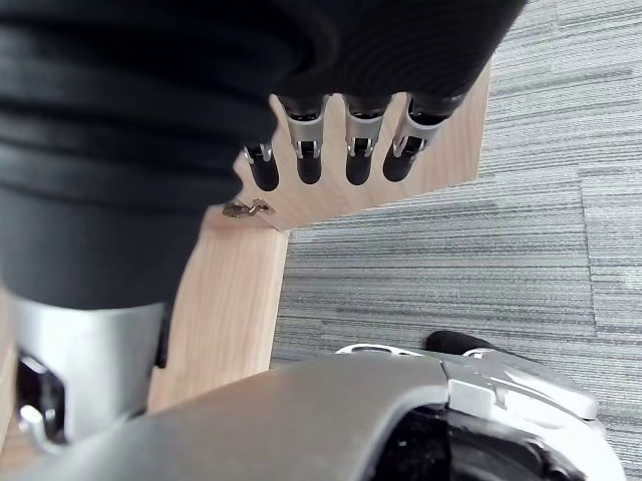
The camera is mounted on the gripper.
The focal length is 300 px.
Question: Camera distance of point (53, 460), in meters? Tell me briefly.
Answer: In camera coordinates, point (53, 460) has a depth of 0.067 meters.

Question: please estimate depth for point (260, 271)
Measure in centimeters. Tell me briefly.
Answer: Seen from the camera, point (260, 271) lies at a depth of 68.6 centimeters.

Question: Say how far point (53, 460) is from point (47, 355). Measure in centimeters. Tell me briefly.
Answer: The Euclidean distance from point (53, 460) to point (47, 355) measures 3.1 centimeters.

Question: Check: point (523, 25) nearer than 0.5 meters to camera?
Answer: nope

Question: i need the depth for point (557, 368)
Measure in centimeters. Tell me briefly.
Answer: Along the camera's viewing axis, point (557, 368) is 47.0 centimeters out.

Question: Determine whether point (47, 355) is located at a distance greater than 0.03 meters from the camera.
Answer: yep

